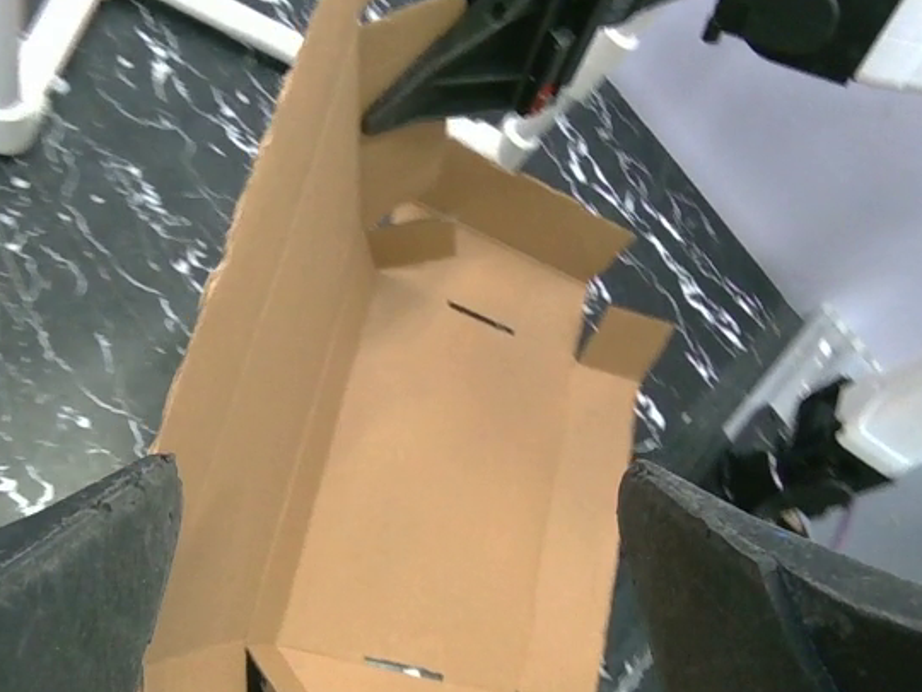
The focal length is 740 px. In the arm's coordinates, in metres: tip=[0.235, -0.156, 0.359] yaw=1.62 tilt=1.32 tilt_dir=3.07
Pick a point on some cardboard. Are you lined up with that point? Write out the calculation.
Cardboard: pixel (398, 426)
Going straight down, the gripper lands at: (219, 586)
Error right in the picture: about 0.140 m
Error up in the picture: about 0.137 m
Picture right, in the arm's axes = (cos(yaw), sin(yaw)) = (cos(1.62), sin(1.62)) = (-0.049, 0.999)
Picture up, in the arm's axes = (-sin(yaw), cos(yaw)) = (-0.999, -0.049)
Move = error right * picture right + error up * picture up = 0.140 * (-0.049, 0.999) + 0.137 * (-0.999, -0.049) = (-0.144, 0.133) m
New position = tip + move = (0.235, -0.156) + (-0.144, 0.133) = (0.091, -0.023) m
Distance to move = sqrt((-0.144)^2 + 0.133^2) = 0.196 m
Lined up (within 0.02 m)? 0.196 >= 0.02, so no
